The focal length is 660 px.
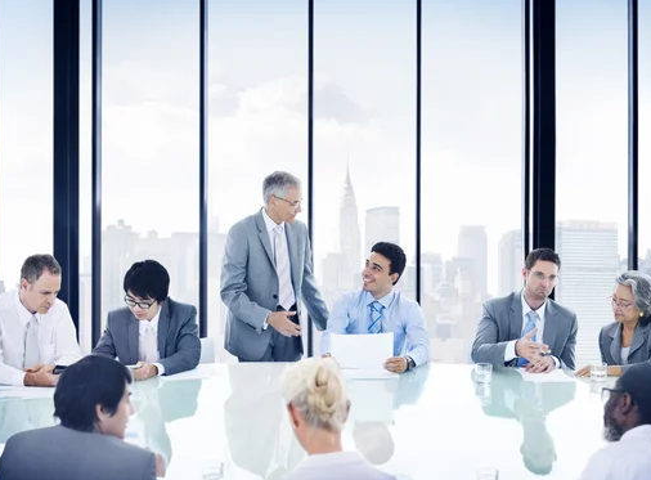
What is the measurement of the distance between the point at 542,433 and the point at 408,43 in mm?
3656

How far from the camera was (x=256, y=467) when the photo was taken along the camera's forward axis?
192cm

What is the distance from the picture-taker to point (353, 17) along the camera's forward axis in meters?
5.94

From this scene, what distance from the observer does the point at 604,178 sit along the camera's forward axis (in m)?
5.46

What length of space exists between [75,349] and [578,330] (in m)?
2.78

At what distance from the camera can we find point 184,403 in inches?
109

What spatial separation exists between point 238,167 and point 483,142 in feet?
7.98

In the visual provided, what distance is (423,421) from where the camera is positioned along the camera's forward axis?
2467 millimetres

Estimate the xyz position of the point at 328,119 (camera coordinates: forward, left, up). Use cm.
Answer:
(561, -3, 102)

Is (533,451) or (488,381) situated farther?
(488,381)

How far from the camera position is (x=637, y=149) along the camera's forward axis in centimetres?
493

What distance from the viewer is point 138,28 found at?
6219mm

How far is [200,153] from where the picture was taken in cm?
525

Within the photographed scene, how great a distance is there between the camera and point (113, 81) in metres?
5.51

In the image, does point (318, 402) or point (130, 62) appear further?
point (130, 62)

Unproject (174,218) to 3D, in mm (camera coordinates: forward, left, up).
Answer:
(5835, 1327, 192)

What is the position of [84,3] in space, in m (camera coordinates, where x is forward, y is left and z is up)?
(5.28, 1.91, 1.88)

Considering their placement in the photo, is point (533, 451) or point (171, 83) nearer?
point (533, 451)

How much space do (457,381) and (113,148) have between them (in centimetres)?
363

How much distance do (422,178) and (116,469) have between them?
12.8 ft

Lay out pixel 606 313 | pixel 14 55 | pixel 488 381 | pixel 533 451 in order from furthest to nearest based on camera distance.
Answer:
pixel 14 55
pixel 606 313
pixel 488 381
pixel 533 451

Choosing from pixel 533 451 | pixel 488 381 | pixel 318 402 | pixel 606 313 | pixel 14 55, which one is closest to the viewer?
pixel 318 402

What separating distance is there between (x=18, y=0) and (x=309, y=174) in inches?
115
